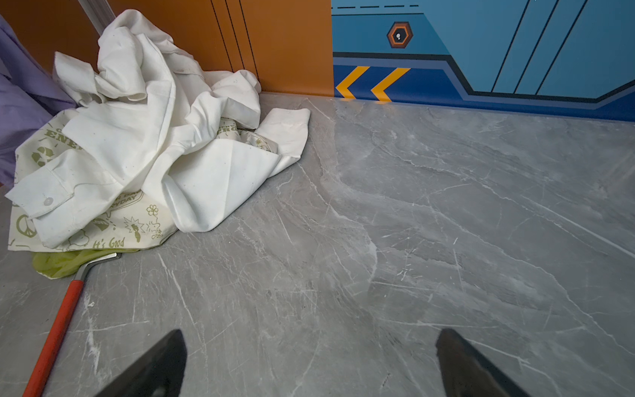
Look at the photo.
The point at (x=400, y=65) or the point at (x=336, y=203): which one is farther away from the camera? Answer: the point at (x=400, y=65)
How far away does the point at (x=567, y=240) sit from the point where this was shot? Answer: around 31.7 cm
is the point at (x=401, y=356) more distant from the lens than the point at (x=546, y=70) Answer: no
